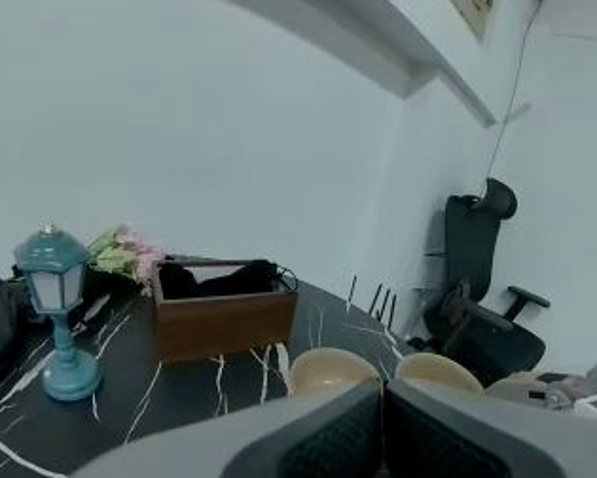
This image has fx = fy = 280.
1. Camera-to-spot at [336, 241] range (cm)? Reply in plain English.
Estimated at 103.4 cm.
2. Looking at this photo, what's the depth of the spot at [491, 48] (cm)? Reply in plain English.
Depth: 93.3 cm.
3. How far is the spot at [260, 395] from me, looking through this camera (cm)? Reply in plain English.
Maybe 35.0 cm.
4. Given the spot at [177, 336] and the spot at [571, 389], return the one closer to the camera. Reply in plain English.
The spot at [571, 389] is closer.
